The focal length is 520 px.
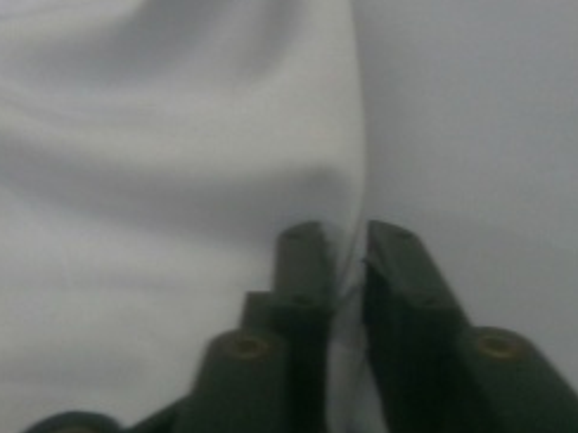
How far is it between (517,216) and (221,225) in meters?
0.074

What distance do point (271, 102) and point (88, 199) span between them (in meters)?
0.053

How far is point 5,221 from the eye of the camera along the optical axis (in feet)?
0.443

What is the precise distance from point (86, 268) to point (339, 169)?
0.223ft

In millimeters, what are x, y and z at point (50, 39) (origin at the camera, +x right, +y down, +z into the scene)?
(-65, -49, 143)

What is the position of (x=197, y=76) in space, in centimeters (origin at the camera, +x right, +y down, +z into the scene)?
(-2.4, -3.7, 13.8)

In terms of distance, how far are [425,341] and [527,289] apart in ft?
0.193

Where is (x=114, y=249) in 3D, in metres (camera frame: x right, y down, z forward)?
(-0.044, 0.008, 0.131)

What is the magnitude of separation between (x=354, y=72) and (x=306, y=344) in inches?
3.05

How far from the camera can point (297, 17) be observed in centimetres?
13.4

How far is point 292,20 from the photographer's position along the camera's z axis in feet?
0.442

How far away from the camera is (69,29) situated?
0.469ft

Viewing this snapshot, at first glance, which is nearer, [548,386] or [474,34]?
[548,386]

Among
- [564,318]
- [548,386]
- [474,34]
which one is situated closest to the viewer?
[548,386]

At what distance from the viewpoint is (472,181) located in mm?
129

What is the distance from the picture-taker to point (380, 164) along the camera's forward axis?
0.129m

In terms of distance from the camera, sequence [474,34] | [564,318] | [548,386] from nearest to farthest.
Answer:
[548,386], [564,318], [474,34]

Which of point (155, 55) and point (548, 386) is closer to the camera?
point (548, 386)

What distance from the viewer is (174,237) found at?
0.429 feet

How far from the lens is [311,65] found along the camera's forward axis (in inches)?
5.12

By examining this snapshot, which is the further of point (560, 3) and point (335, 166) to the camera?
point (560, 3)

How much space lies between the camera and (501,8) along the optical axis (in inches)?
5.57

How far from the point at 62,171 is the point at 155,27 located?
0.046 m
